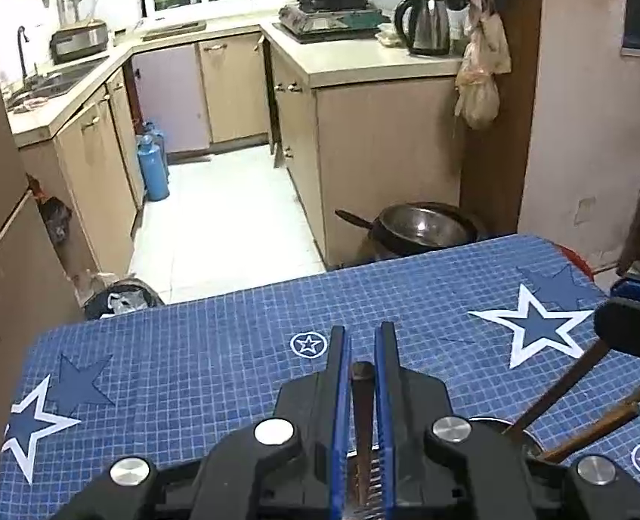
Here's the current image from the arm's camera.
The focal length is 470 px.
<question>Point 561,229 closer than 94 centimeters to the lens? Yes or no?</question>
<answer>No</answer>
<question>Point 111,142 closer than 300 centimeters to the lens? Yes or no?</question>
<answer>Yes</answer>
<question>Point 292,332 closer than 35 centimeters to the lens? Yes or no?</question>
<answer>No</answer>
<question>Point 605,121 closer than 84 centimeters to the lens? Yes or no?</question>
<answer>No</answer>
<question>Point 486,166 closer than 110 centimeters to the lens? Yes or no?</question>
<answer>No</answer>
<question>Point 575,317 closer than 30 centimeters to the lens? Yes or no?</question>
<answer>No</answer>
